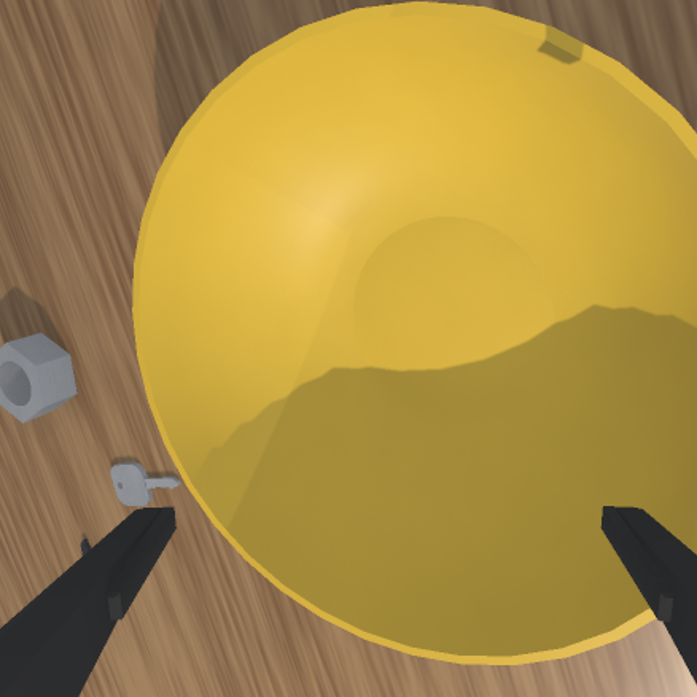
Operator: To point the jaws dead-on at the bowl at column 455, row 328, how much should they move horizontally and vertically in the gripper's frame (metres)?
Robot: 0.026 m right and 0.001 m up, then it's aligned.
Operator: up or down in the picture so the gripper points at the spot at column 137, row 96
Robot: It has to go up to point at the spot at column 137, row 96.
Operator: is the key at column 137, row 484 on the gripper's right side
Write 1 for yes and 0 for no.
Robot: 0
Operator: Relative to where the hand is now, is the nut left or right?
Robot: I'd say left.
